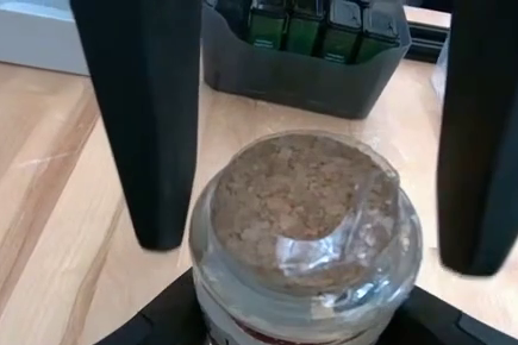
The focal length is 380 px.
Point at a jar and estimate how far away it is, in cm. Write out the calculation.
Position in the image: (307, 237)
Edge pixels: (200, 194), (386, 323)
Size in the image = √((386 - 200)² + (323 - 194)²) = 226 px
Actual size ≈ 3.8 cm
Depth = focal length · actual size / size in the image = 380 · 3.8 / 226 = 6.4 cm
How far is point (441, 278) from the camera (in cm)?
28.0
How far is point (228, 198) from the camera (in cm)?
6.4
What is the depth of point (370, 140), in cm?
37.6
